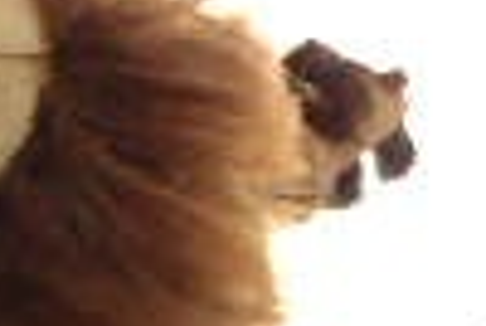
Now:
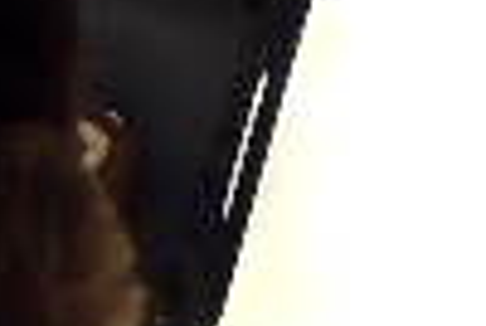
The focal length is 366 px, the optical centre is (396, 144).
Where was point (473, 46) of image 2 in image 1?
out of view
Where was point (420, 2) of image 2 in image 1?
out of view
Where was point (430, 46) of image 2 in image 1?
out of view
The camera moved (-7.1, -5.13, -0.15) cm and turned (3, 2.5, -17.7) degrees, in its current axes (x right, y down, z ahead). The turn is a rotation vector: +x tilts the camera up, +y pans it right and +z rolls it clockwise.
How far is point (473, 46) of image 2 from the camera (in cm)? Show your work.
Same point in image 1: out of view, so can't triangulate
Depth ≈ 48.0 cm
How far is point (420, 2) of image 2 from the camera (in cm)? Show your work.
Same point in image 1: out of view, so can't triangulate
Depth ≈ 42.9 cm
